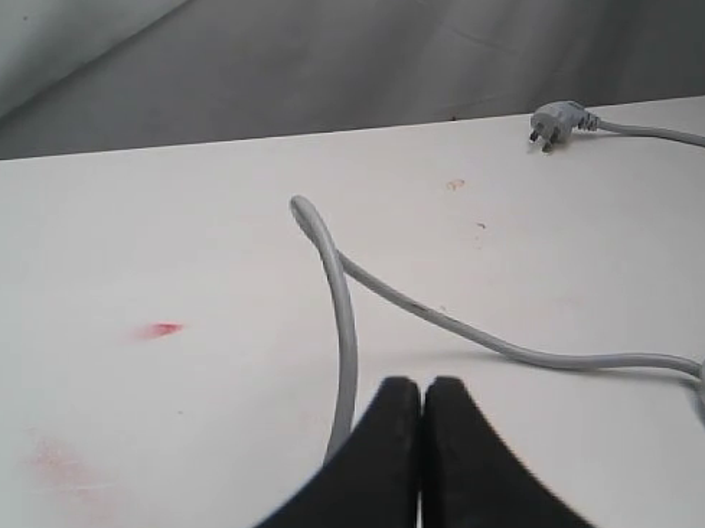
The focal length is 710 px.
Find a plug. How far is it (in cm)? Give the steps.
Location: (558, 123)
Edges: (529, 135), (587, 110)
Apparent span = √((587 − 529)² + (135 − 110)²) = 63 px
Real span ≈ 5.4 cm
Depth = focal length × real span / apparent span = 710 × 5.4 / 63 = 60.9 cm
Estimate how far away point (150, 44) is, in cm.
90.6
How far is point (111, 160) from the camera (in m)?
0.66
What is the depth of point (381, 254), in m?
0.50
